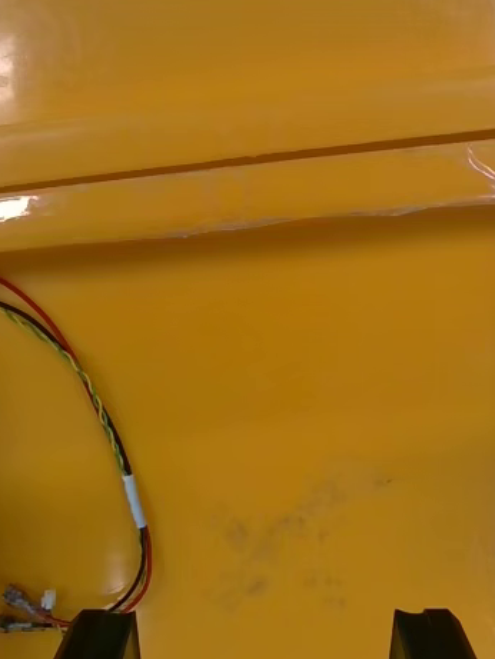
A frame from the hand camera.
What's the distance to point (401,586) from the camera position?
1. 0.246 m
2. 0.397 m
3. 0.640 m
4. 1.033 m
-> 1.
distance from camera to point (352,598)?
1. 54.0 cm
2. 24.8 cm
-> 2.
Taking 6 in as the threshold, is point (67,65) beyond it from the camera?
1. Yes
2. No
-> 1.
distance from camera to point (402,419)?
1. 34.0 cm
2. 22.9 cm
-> 2.
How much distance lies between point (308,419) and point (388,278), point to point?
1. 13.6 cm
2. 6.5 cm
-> 2.
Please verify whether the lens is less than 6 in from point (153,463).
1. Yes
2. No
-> 2.
